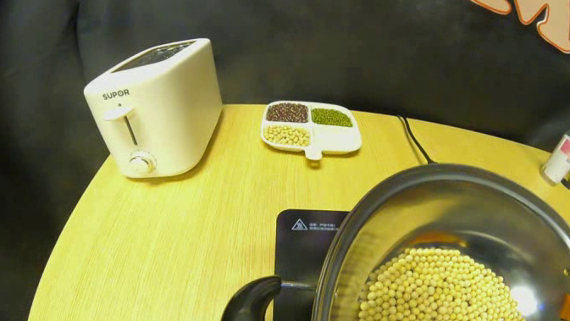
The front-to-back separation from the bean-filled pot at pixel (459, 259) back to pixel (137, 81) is 0.048 meters.
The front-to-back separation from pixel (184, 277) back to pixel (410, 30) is 0.164 meters.
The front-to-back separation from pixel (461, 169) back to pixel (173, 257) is 0.075 meters.
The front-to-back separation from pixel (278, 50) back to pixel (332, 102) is 0.070 meters.
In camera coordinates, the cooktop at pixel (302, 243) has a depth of 0.211 meters.
